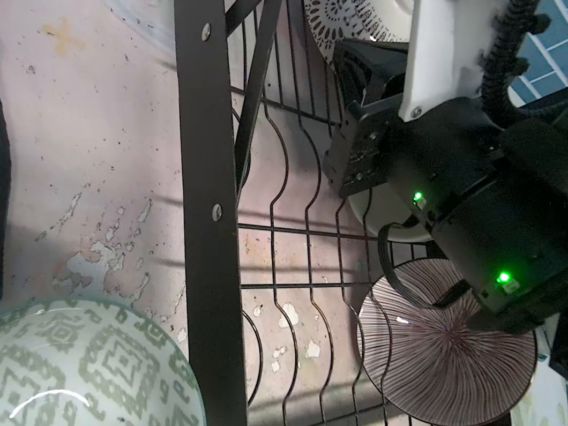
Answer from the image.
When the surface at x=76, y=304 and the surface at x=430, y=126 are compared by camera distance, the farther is the surface at x=430, y=126.
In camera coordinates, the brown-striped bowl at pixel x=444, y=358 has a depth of 32.1 cm.
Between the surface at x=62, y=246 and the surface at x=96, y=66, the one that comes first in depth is the surface at x=62, y=246.
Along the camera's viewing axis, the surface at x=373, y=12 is 32.0 cm out.
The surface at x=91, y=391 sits 15.7 cm from the camera.
